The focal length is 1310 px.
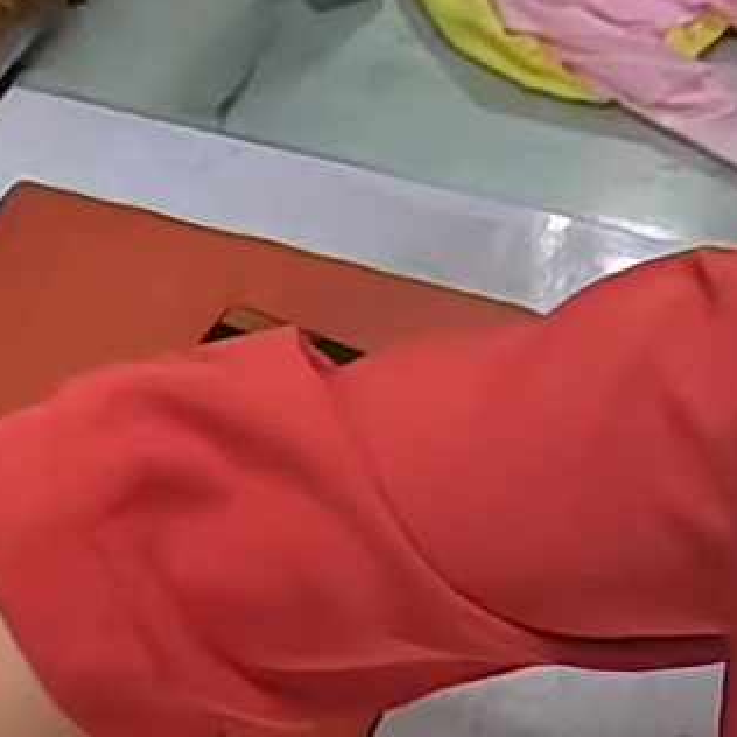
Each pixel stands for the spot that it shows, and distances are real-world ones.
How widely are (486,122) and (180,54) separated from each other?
0.24 meters

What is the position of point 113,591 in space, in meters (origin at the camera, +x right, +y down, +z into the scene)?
(-0.055, 0.048, 0.281)

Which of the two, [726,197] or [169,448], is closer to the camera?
[169,448]

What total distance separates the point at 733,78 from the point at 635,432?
0.48m

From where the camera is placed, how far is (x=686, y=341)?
0.25 m

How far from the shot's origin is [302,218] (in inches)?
25.10

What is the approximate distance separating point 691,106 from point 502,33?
0.341 feet

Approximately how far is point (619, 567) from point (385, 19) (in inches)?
20.69

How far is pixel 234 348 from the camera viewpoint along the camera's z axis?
0.30m

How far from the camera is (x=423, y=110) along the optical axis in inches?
26.86

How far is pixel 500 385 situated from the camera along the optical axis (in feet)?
0.88

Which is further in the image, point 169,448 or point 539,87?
point 539,87

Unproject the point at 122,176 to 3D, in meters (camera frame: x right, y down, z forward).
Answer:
(-0.125, -0.098, 0.664)

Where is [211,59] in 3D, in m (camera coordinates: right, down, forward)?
(-0.097, -0.190, 0.804)

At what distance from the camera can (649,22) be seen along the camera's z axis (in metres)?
0.70

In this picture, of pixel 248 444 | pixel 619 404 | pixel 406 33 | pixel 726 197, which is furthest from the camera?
pixel 406 33

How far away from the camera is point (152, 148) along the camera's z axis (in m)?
0.66

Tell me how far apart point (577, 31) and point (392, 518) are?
47.3 cm

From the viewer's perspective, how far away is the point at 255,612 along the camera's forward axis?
0.950 ft

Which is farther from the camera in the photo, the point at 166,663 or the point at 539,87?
the point at 539,87

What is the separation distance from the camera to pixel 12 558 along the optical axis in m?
0.28

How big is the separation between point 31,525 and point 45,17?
19.48 inches

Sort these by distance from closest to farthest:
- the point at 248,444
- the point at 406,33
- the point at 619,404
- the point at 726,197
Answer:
the point at 619,404 < the point at 248,444 < the point at 726,197 < the point at 406,33
